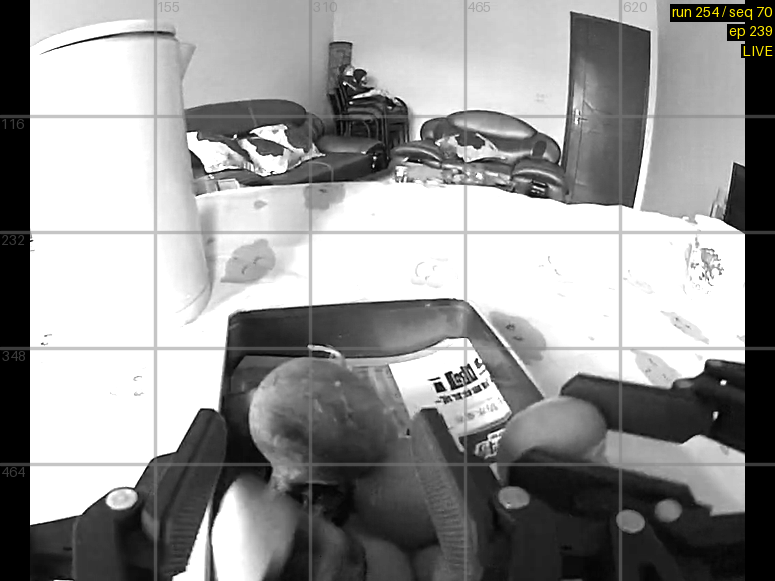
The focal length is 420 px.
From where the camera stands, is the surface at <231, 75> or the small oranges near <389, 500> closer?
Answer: the small oranges near <389, 500>
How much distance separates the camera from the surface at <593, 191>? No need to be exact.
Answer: about 3.9 metres
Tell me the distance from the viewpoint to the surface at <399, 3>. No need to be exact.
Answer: about 3.8 metres
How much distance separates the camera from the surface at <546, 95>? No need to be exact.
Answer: about 3.7 metres
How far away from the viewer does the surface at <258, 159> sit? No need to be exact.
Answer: about 2.5 metres
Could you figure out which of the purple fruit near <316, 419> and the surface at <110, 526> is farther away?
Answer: the purple fruit near <316, 419>
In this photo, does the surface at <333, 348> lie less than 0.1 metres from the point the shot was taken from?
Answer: no
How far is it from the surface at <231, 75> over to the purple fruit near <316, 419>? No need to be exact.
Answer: about 3.5 metres
